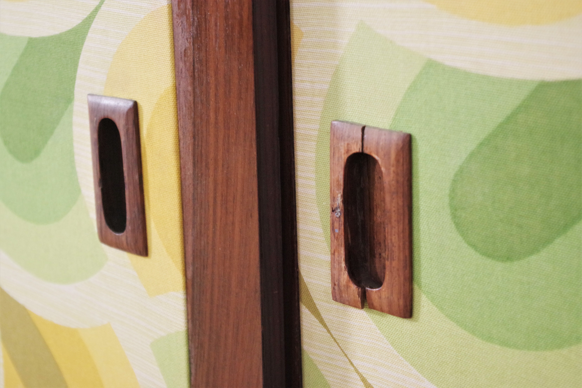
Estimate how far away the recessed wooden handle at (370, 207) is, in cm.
42.3
